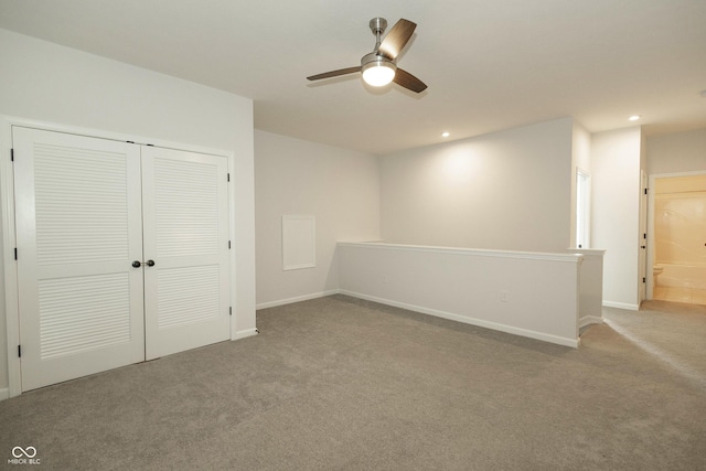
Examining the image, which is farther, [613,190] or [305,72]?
[613,190]

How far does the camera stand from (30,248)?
2535 mm

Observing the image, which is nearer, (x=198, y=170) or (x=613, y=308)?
(x=198, y=170)

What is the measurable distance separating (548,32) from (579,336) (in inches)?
125

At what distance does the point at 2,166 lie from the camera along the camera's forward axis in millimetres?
2424

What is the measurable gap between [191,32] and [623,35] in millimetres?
3317

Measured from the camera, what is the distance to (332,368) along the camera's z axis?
292 centimetres

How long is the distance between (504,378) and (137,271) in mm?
3437

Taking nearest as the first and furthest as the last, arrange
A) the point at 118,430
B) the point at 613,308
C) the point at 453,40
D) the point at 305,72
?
1. the point at 118,430
2. the point at 453,40
3. the point at 305,72
4. the point at 613,308

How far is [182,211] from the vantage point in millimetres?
3307

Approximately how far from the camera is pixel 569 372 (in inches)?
111

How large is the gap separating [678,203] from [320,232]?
319 inches

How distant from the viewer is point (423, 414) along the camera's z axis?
7.25 feet

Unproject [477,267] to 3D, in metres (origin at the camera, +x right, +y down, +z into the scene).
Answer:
(1.59, 0.41, 4.11)

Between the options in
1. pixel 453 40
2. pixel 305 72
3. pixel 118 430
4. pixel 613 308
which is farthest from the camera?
pixel 613 308

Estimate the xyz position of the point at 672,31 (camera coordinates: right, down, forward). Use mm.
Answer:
(2405, -1537, 2420)

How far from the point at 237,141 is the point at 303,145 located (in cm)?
204

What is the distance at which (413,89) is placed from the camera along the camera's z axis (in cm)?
257

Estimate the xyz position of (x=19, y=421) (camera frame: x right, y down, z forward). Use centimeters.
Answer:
(-223, 125, 215)

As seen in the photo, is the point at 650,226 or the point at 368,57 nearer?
the point at 368,57

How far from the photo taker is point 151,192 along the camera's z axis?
3105 millimetres

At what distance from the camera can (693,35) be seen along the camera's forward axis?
2477 millimetres

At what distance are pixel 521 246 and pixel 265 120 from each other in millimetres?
4213
